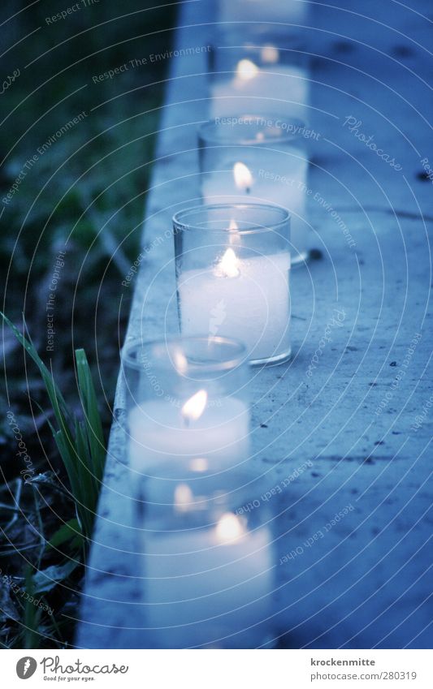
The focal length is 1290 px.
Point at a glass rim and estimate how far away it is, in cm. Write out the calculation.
Location: (179, 342)
Edge pixels: (122, 350), (245, 355)
Apparent size = √((245 - 122)² + (355 - 350)²) = 123 px
True size ≈ 4.8 cm
Distance = focal length · true size / apparent size = 1290 · 4.8 / 123 = 50.3 cm
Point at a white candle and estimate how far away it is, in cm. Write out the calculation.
Location: (208, 585)
Edge pixels: (148, 627), (270, 540)
Apparent size = √((270 - 148)² + (627 - 540)²) = 150 px
True size ≈ 5.7 cm
Distance = focal length · true size / apparent size = 1290 · 5.7 / 150 = 49.0 cm
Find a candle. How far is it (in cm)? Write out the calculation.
Location: (235, 276)
Edge pixels: (216, 204), (260, 362)
Apparent size = √((260 - 216)² + (362 - 204)²) = 164 px
True size ≈ 7.6 cm
Distance = focal length · true size / apparent size = 1290 · 7.6 / 164 = 59.8 cm
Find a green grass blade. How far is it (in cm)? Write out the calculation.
Location: (90, 414)
Edge pixels: (80, 349), (101, 477)
Apparent size = √((101 - 80)² + (477 - 349)²) = 130 px
True size ≈ 6.3 cm
Distance = focal length · true size / apparent size = 1290 · 6.3 / 130 = 62.5 cm
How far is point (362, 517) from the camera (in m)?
0.52
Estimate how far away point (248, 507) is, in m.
0.49
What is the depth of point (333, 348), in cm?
64.2
